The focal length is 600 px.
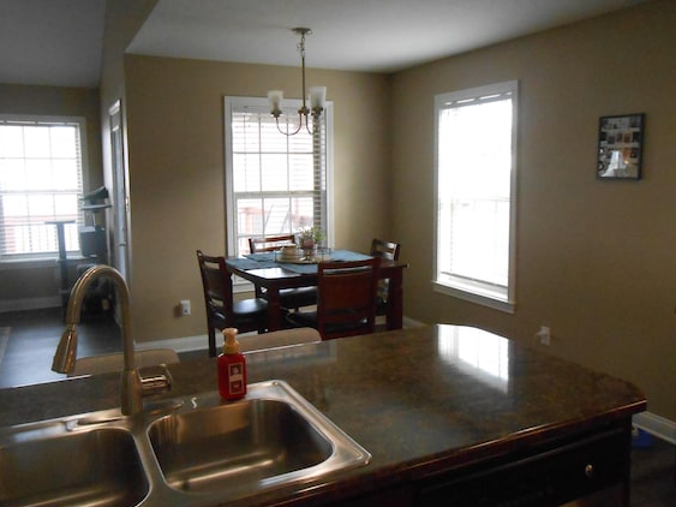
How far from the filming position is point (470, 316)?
4.68m

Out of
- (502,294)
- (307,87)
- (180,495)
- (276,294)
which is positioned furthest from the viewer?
(307,87)

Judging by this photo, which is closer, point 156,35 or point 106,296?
point 156,35

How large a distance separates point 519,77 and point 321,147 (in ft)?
6.47

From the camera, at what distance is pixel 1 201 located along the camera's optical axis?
6663mm

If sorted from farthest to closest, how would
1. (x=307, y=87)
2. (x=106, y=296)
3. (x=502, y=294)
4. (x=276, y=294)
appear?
(x=106, y=296), (x=307, y=87), (x=502, y=294), (x=276, y=294)

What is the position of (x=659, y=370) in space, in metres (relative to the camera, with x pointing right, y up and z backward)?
(1.73, -0.63, -3.22)

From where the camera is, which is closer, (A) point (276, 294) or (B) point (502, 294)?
(A) point (276, 294)

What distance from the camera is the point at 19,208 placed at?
6.78 m

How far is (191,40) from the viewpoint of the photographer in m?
4.09

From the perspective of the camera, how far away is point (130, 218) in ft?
15.7

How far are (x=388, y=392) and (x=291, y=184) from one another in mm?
3959

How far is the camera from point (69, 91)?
22.3 ft

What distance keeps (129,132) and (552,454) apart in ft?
13.5

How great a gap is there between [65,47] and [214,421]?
18.7ft

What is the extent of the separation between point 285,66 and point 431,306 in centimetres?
241

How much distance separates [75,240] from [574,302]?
571 cm

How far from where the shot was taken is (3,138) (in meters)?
6.59

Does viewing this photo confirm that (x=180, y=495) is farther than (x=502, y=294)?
No

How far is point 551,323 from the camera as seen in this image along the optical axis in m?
3.92

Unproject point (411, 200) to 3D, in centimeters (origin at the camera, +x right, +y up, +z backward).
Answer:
(66, 48, -537)

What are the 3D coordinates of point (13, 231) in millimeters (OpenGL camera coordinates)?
(-3643, 251, -6779)

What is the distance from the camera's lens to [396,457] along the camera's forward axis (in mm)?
1194
